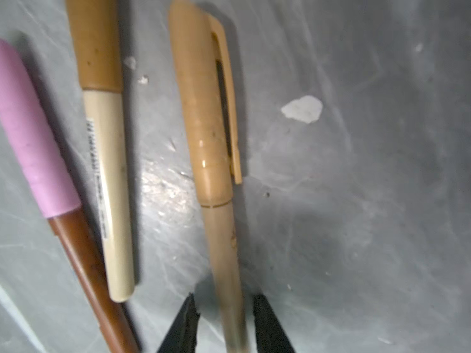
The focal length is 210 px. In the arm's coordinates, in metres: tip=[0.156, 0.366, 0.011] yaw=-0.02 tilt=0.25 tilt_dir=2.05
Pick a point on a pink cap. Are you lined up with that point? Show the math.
Pink cap: at (23, 132)
Where the gripper would land: (222, 305)
Gap right in the picture ≈ -0.070 m
Gap up in the picture ≈ 0.070 m
Picture right, in the arm's axes = (cos(yaw), sin(yaw)) = (cos(-0.02), sin(-0.02)) = (1.000, -0.020)
Picture up, in the arm's axes = (-sin(yaw), cos(yaw)) = (0.020, 1.000)
Move = gap right · picture right + gap up · picture up = -0.070 · (1.000, -0.020) + 0.070 · (0.020, 1.000) = (-0.069, 0.071) m
Goal = tip + move = (0.156, 0.366) + (-0.069, 0.071) = (0.087, 0.437) m
Length of the move = √((-0.069)² + 0.071²) = 0.099 m
Lined up (within 0.02 m)? 0.099 ≥ 0.02, so no
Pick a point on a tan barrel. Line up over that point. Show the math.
Tan barrel: at (227, 280)
Where the gripper would land: (222, 305)
Gap right in the picture ≈ 0.003 m
Gap up in the picture ≈ 0.020 m
Picture right, in the arm's axes = (cos(yaw), sin(yaw)) = (cos(-0.02), sin(-0.02)) = (1.000, -0.020)
Picture up, in the arm's axes = (-sin(yaw), cos(yaw)) = (0.020, 1.000)
Move = gap right · picture right + gap up · picture up = 0.003 · (1.000, -0.020) + 0.020 · (0.020, 1.000) = (0.003, 0.020) m
Goal = tip + move = (0.156, 0.366) + (0.003, 0.020) = (0.159, 0.386) m
Length of the move = √(0.003² + 0.020²) = 0.02022 m
Lined up already (within 0.02 m)? 0.02022 ≥ 0.02, so no
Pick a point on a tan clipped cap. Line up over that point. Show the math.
Tan clipped cap: at (202, 115)
Where the gripper would land: (222, 305)
Gap right in the picture ≈ -0.005 m
Gap up in the picture ≈ 0.075 m
Picture right, in the arm's axes = (cos(yaw), sin(yaw)) = (cos(-0.02), sin(-0.02)) = (1.000, -0.020)
Picture up, in the arm's axes = (-sin(yaw), cos(yaw)) = (0.020, 1.000)
Move = gap right · picture right + gap up · picture up = -0.005 · (1.000, -0.020) + 0.075 · (0.020, 1.000) = (-0.004, 0.075) m
Goal = tip + move = (0.156, 0.366) + (-0.004, 0.075) = (0.152, 0.441) m
Length of the move = √((-0.004)² + 0.075²) = 0.075 m
Lined up already (within 0.02 m)? 0.075 ≥ 0.02, so no
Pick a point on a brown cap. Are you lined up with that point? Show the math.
Brown cap: at (97, 46)
Where the gripper would land: (222, 305)
Gap right in the picture ≈ -0.040 m
Gap up in the picture ≈ 0.094 m
Picture right, in the arm's axes = (cos(yaw), sin(yaw)) = (cos(-0.02), sin(-0.02)) = (1.000, -0.020)
Picture up, in the arm's axes = (-sin(yaw), cos(yaw)) = (0.020, 1.000)
Move = gap right · picture right + gap up · picture up = -0.040 · (1.000, -0.020) + 0.094 · (0.020, 1.000) = (-0.038, 0.095) m
Goal = tip + move = (0.156, 0.366) + (-0.038, 0.095) = (0.118, 0.461) m
Length of the move = √((-0.038)² + 0.095²) = 0.102 m
Lined up (within 0.02 m)? 0.102 ≥ 0.02, so no
